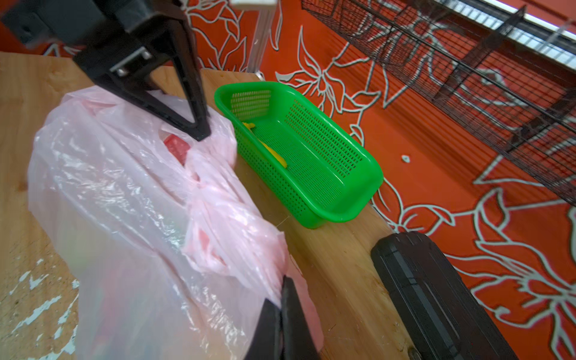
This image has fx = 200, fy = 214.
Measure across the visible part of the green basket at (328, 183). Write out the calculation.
True size ≈ 38.1 cm
Opposite edges: (243, 82), (357, 214)
Size in pixels = √((357 - 243)² + (214 - 82)²) = 174 px
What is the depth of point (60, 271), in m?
0.238
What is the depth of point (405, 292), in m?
0.346
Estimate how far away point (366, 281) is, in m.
0.382
